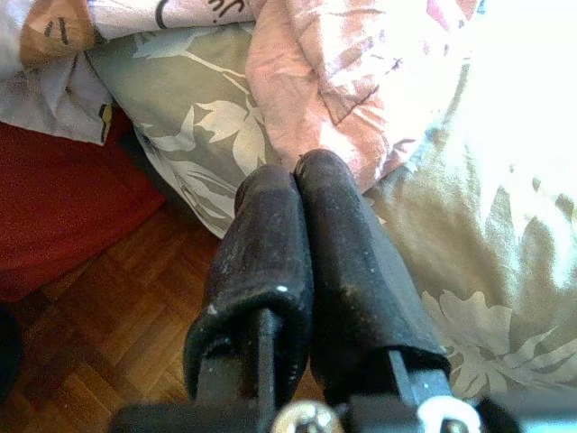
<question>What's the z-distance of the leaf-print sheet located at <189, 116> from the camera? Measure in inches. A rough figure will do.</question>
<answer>I'd estimate 12 inches.</answer>
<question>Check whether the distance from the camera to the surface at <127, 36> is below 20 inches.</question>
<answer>yes</answer>
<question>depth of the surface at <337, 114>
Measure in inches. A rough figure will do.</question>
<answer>The depth is 9 inches.</answer>
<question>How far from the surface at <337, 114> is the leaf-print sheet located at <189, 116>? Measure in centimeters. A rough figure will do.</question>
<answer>Roughly 13 centimeters in a straight line.</answer>
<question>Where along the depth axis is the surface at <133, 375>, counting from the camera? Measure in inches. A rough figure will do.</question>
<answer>The camera is 24 inches from the surface at <133, 375>.</answer>
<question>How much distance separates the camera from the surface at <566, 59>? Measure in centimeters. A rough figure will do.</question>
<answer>26 centimeters, roughly.</answer>
